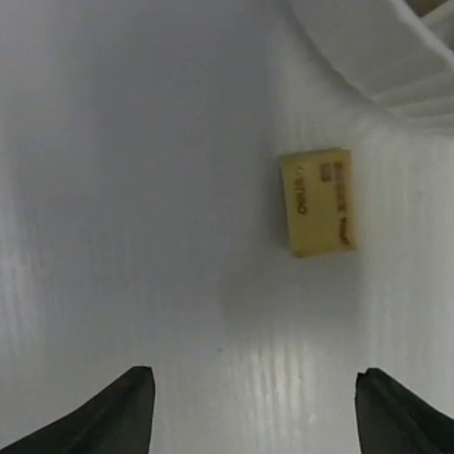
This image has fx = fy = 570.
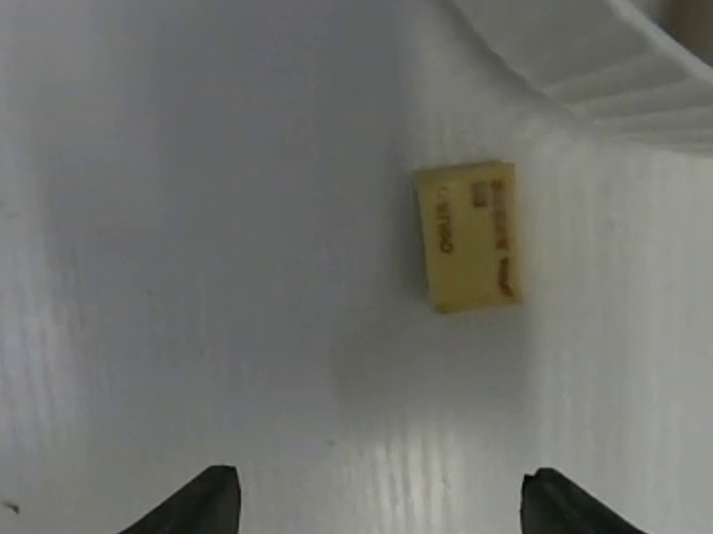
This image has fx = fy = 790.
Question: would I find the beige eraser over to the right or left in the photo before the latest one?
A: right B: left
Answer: A

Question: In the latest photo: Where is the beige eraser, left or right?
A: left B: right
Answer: B

